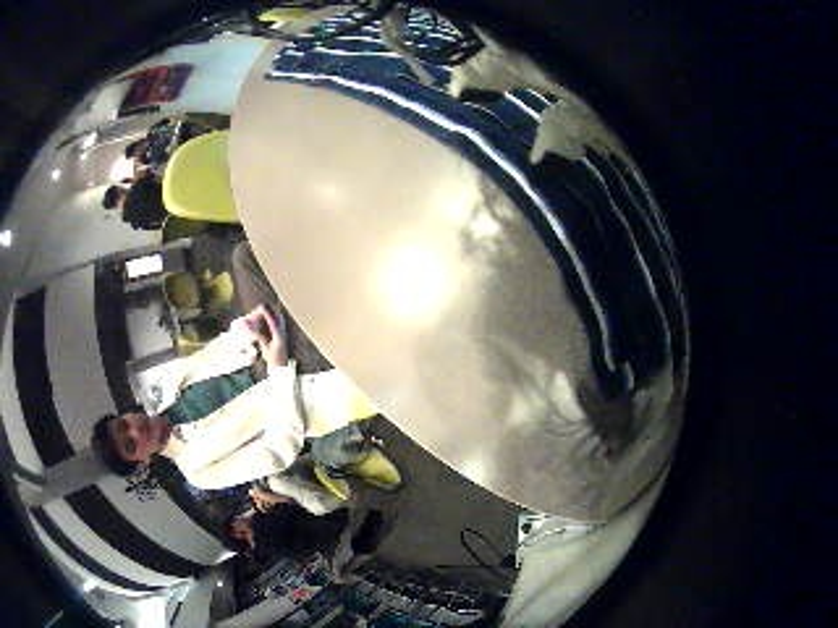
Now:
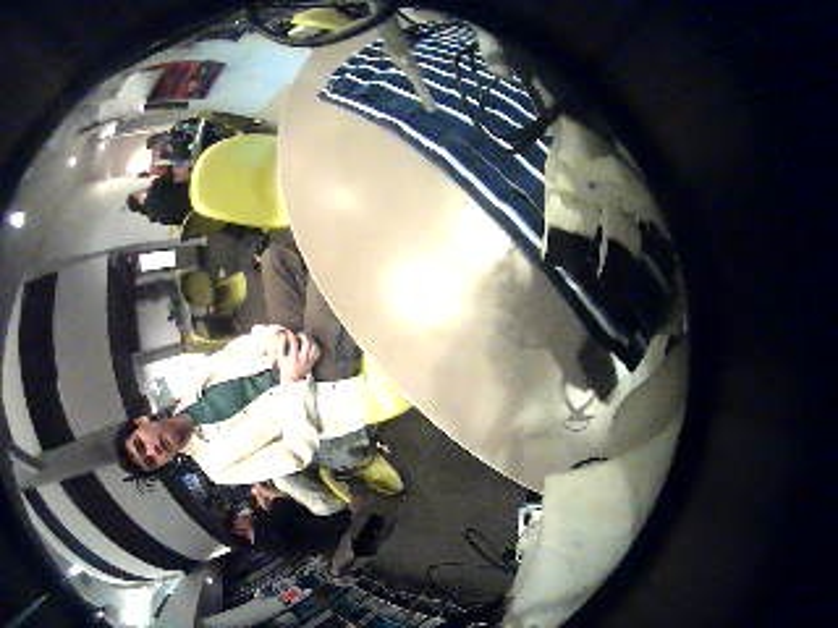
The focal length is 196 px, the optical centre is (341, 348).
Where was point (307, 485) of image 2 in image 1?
[303, 484]
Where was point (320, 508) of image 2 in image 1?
[318, 507]
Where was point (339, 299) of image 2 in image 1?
[286, 282]
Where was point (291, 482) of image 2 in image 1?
[287, 482]
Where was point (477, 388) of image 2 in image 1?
[456, 383]
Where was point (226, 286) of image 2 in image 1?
[214, 287]
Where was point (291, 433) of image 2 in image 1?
[272, 430]
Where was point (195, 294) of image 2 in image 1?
[178, 297]
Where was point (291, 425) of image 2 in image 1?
[272, 422]
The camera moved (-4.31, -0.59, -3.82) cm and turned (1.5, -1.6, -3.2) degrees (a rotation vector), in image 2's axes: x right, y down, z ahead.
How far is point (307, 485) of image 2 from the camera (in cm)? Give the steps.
Match in image 1: (303, 484)
Lens distortion: too large to triangulate
Depth ≈ 102.3 cm
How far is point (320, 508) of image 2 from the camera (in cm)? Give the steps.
Match in image 1: (318, 507)
Lens distortion: too large to triangulate
Depth ≈ 93.0 cm
